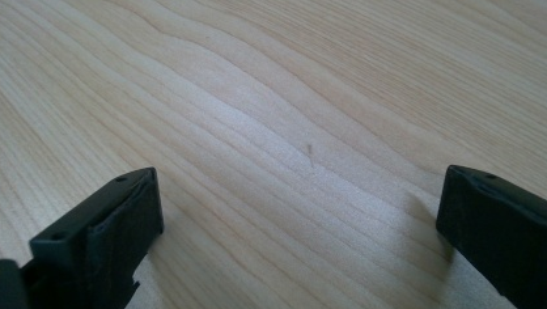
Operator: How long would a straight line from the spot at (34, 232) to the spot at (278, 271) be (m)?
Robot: Roughly 0.083 m
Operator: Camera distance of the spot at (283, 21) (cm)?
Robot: Roughly 14.3 cm
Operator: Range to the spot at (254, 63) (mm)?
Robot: Roughly 130 mm
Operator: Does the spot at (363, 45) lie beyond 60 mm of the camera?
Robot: Yes
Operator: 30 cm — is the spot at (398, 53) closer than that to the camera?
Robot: Yes
